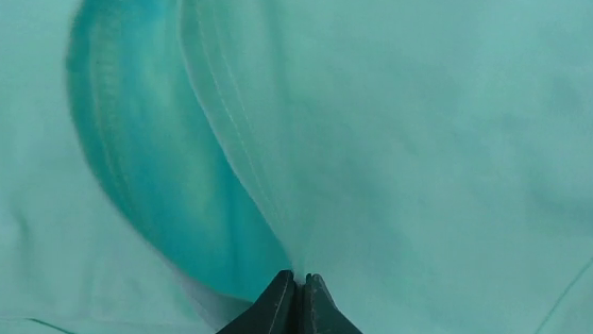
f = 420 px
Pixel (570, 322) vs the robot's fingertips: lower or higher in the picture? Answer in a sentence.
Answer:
Pixel (570, 322) is lower in the picture.
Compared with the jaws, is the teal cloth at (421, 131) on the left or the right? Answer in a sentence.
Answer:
The answer is right.
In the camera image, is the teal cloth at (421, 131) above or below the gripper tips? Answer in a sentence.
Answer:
The teal cloth at (421, 131) appears above the gripper tips in the camera image.
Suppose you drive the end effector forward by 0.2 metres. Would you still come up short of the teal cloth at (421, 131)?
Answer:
no
